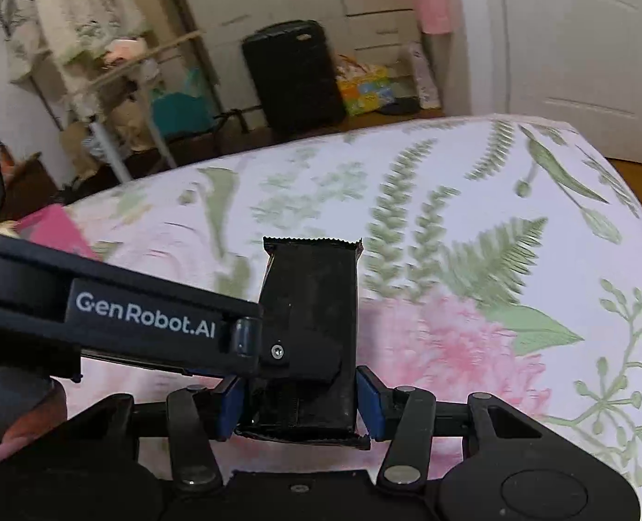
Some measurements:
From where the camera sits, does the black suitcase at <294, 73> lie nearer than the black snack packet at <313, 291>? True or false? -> false
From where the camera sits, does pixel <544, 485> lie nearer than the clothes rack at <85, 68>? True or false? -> true
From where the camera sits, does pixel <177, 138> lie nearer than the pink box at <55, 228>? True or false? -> false
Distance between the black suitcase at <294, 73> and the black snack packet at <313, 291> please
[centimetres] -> about 146.5 centimetres
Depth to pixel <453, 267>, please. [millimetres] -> about 253 millimetres
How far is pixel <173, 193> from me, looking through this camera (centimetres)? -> about 47.1 centimetres
